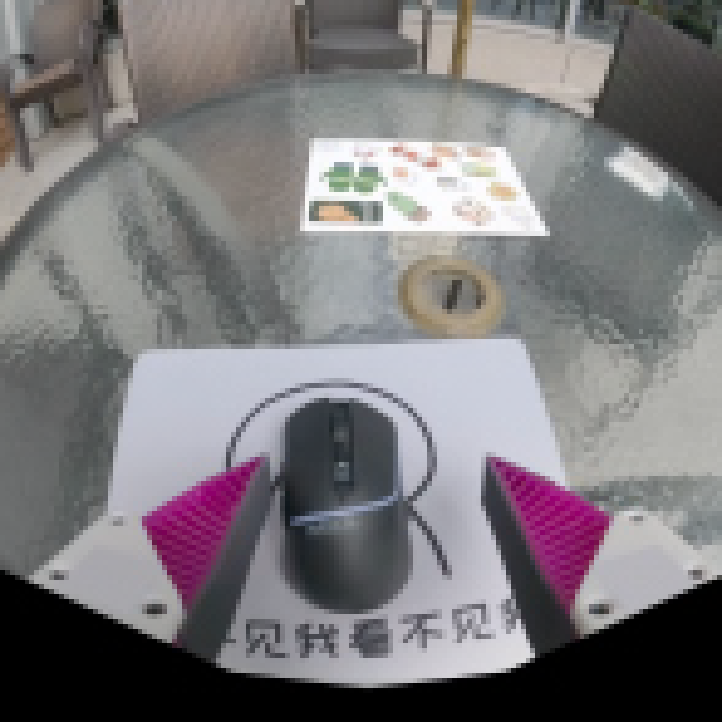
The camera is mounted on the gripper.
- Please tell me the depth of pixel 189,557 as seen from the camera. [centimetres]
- 9.5 cm or so.
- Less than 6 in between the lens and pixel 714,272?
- No.
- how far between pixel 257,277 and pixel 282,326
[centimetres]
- About 5.1 cm, straight-line.
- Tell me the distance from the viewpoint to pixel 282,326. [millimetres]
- Pixel 282,326 sits about 289 mm away.
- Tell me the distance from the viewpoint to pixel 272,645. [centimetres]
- The depth is 17.9 cm.
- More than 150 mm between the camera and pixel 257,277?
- Yes.
